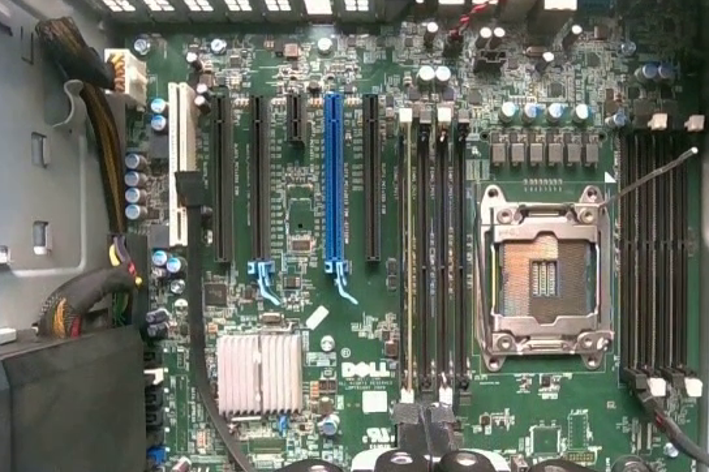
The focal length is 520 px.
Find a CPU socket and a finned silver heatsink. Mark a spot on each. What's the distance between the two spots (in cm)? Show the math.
CPU socket: pixel (542, 269), depth ≈ 28.6 cm
Finned silver heatsink: pixel (258, 365), depth ≈ 27.5 cm
Difference across the image ≈ 16.4 cm
Depth difference = 28.6 − 27.5 = 1.1 cm
Straight-line distance = √(difference across the image² + depth difference²) = √(16.4² + 1.1²) = 16.4 cm
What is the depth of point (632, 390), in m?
0.283
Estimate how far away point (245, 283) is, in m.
0.284
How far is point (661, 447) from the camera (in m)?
0.293
